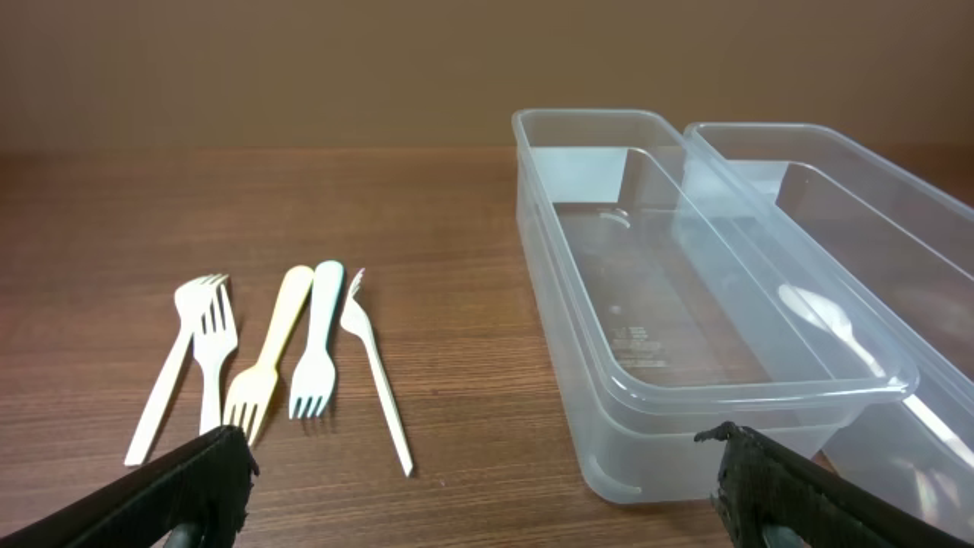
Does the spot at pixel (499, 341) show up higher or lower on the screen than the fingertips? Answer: higher
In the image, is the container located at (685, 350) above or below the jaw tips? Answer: above
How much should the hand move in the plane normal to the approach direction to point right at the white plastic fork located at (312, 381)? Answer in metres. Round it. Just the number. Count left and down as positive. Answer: (+0.11, +0.12)
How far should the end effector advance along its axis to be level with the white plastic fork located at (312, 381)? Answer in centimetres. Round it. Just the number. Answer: 17
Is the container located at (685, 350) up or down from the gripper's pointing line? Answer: down
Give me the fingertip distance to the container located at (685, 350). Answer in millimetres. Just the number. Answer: 281
